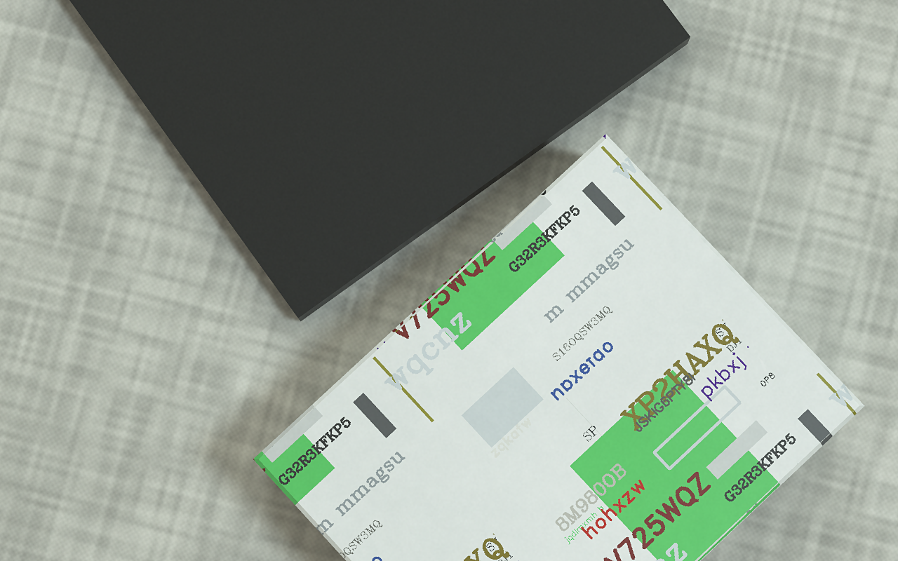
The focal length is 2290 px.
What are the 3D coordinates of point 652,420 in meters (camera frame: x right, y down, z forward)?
(0.039, 0.027, 0.437)

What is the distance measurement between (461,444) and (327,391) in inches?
1.09

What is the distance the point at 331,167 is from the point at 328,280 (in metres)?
0.023

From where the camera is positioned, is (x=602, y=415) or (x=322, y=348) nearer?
(x=602, y=415)

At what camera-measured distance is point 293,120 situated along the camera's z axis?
46.8 centimetres

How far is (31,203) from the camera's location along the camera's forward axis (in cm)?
47.4

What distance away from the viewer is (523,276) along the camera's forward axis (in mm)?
440

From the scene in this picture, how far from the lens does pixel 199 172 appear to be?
46.7 cm

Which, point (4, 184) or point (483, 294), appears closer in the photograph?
point (483, 294)

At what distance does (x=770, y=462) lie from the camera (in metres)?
0.435

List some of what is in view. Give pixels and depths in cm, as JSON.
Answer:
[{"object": "box", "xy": [566, 396], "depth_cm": 43.7}]

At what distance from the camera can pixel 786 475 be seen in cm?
43.5

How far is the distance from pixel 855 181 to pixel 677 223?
2.04 inches

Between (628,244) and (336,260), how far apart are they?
0.062 meters

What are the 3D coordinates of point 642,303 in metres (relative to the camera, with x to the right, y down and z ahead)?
(0.037, 0.005, 0.439)

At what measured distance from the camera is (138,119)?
47.6 cm

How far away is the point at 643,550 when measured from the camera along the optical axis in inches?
17.08
